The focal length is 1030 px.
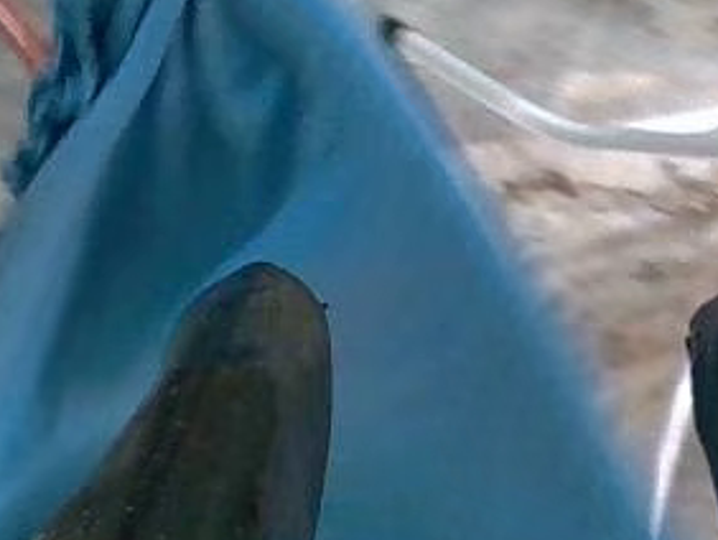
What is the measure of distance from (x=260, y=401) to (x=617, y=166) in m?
1.046

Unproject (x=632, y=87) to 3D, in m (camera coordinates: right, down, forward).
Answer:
(0.298, -0.198, 1.113)

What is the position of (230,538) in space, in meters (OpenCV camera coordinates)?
(-0.008, 0.016, 0.063)

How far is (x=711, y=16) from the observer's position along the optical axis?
1.197 meters

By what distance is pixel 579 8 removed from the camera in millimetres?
1122

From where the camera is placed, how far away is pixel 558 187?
104.1 centimetres

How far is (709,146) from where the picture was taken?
78.7 cm

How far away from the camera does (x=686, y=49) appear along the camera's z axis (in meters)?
1.162

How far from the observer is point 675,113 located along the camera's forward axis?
112.4cm

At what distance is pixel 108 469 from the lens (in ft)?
0.225

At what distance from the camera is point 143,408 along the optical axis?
7.4 cm

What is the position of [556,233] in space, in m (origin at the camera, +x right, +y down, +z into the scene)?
(0.197, -0.037, 1.024)

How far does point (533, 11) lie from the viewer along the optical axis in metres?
1.096
